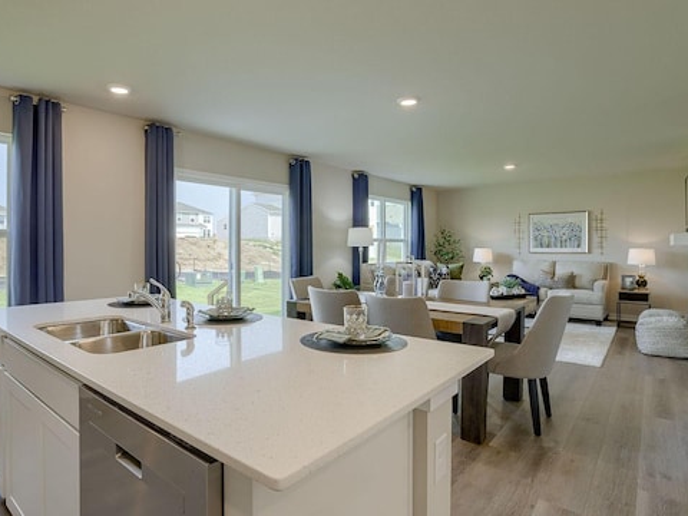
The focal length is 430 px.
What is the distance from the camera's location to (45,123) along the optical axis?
3070 mm

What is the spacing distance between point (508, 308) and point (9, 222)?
3.82m

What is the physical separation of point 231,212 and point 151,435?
410 centimetres

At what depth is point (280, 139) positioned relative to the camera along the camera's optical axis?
183 inches

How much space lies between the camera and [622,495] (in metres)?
2.31

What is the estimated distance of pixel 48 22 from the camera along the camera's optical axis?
2101 mm

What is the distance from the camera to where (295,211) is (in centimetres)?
544

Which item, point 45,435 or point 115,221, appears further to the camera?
point 115,221

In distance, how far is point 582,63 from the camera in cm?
291

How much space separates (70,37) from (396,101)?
2.31m

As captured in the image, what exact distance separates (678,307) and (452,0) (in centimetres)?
710

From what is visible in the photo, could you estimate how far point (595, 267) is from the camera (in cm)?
742

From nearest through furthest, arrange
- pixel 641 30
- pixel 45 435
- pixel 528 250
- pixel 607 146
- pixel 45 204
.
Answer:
pixel 45 435 → pixel 641 30 → pixel 45 204 → pixel 607 146 → pixel 528 250

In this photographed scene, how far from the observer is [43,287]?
10.0 ft

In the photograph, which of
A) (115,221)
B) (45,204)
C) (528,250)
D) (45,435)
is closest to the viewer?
(45,435)

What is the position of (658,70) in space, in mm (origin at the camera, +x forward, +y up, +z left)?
(3097, 1247, -2074)

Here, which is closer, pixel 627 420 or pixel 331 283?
pixel 627 420

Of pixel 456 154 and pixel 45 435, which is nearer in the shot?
pixel 45 435

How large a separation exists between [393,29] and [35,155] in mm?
2745

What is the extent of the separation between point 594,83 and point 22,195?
13.9ft

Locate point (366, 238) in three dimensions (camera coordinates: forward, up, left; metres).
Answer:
(6.08, 0.27, -0.29)

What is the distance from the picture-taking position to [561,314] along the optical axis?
115 inches

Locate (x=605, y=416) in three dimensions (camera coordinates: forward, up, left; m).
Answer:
(3.34, -1.15, -1.88)
